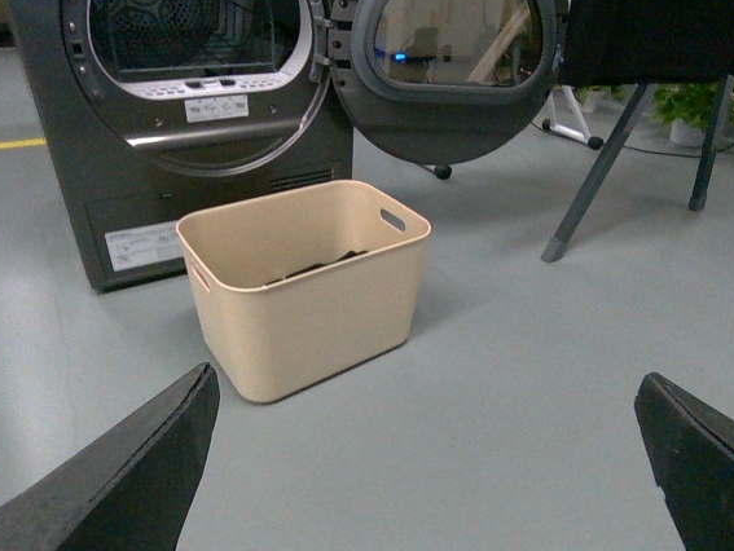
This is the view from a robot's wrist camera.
Relative to the camera, the point at (x=660, y=436) sits at a depth of 3.6 inches.
Relative to the camera, the point at (x=113, y=263) sits at a depth of 40.4 inches.
Seen from the camera, the point at (x=319, y=393) lies at a depth of 34.3 inches.
From the camera's viewpoint, the closer of the point at (x=306, y=113) and the point at (x=86, y=117) is the point at (x=86, y=117).
The point at (x=71, y=307) sits 40.8 inches from the camera.
Relative to the camera, the point at (x=392, y=268) sits at a depth of 33.1 inches.
The actual distance between the point at (x=86, y=117) and the point at (x=113, y=263) is close to 11.0 inches.
